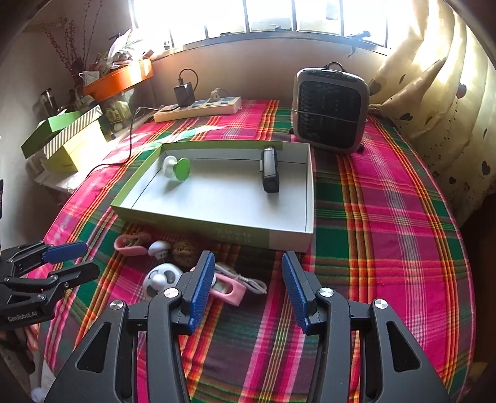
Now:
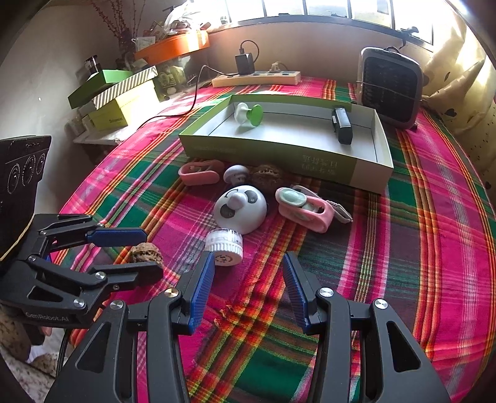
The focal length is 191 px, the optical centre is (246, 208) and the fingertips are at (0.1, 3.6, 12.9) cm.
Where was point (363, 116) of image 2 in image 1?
[296, 152]
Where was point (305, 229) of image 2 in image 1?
[222, 302]
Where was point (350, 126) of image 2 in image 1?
[275, 174]
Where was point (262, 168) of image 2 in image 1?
[178, 246]
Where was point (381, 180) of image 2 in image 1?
[301, 243]
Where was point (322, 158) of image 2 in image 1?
[234, 230]
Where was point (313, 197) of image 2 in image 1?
[224, 275]
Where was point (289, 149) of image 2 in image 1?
[201, 224]
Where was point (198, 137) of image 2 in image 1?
[125, 209]
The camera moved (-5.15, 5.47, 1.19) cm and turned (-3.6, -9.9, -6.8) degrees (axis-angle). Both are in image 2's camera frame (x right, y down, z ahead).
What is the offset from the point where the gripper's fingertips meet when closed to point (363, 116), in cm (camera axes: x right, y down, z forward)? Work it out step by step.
Same point in image 1: (296, 152)
Lens distortion: too large to triangulate
Estimated depth ≈ 22.1 cm
Right of the camera ≈ 17.3 cm
Down from the camera ≈ -13.6 cm
Offset = (right, down, depth) - fingertips = (17.3, -13.6, 22.1) - (0.1, 3.6, 12.9) = (17.2, -17.2, 9.2) cm
Between the fingers? no
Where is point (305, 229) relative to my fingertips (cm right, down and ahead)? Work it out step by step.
Same point in image 1: (222, 302)
Lens distortion: too large to triangulate
Estimated depth ≈ 15.0 cm
Right of the camera ≈ 4.8 cm
Down from the camera ≈ 1.8 cm
Offset = (right, down, depth) - fingertips = (4.8, 1.8, 15.0) - (0.1, 3.6, 12.9) = (4.7, -1.8, 2.1) cm
Between the fingers? no
